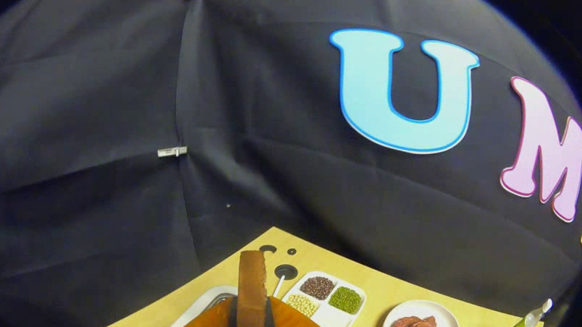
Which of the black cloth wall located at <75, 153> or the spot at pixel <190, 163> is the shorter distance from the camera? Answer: The black cloth wall located at <75, 153>.
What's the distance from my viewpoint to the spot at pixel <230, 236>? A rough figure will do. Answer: ~0.81 m.
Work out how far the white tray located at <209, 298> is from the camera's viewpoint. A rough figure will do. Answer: ~0.23 m.
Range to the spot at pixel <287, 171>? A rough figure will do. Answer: ~0.65 m.
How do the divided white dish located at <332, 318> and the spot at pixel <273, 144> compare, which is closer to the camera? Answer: The divided white dish located at <332, 318>.
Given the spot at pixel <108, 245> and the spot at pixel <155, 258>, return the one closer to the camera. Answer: The spot at pixel <108, 245>.
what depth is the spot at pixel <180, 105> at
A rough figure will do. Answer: ~0.73 m.
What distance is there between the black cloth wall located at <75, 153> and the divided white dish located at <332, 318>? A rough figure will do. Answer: ~0.75 m.
